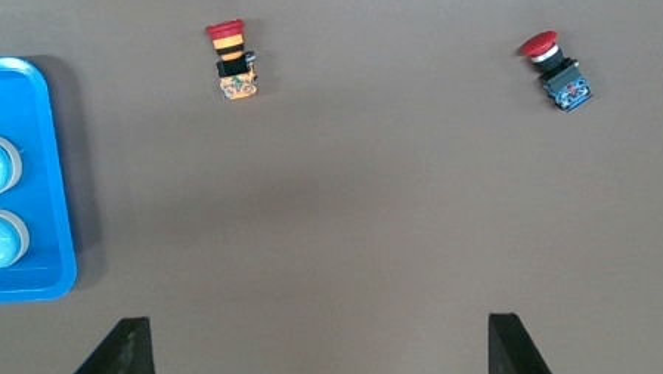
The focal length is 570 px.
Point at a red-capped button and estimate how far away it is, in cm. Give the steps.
Location: (539, 45)
Endpoints: (523, 52), (557, 35)
Span in the image = √((557 − 523)² + (52 − 35)²) = 38 px
True span ≈ 3.6 cm
Distance from the camera = focal length × true span ÷ span in the image = 570 × 3.6 ÷ 38 = 54.0 cm
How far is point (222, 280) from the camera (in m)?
0.640
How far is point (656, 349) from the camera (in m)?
0.648
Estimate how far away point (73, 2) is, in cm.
58.9
